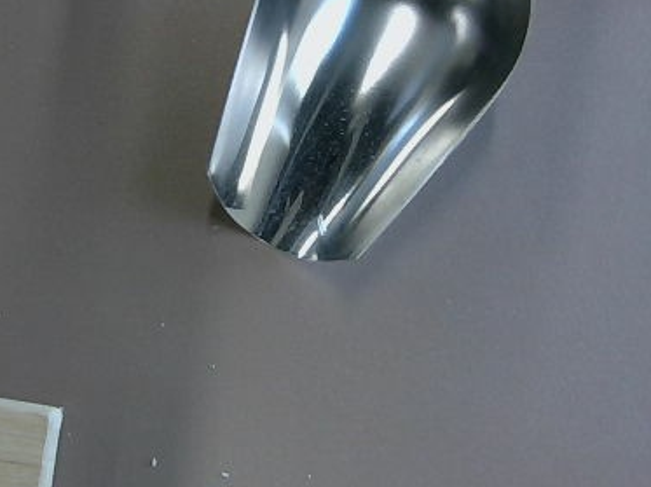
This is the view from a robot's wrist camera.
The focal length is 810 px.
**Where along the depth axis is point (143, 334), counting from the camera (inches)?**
It's 12.7 inches away.

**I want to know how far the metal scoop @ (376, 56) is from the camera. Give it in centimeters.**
About 30.6 centimeters.

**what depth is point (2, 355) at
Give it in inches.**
Roughly 12.6 inches.

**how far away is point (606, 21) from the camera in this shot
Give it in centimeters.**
The camera is 33.6 centimeters from point (606, 21).

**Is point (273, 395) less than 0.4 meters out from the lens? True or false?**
true

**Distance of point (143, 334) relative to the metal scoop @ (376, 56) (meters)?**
Somewhere around 0.143 meters.

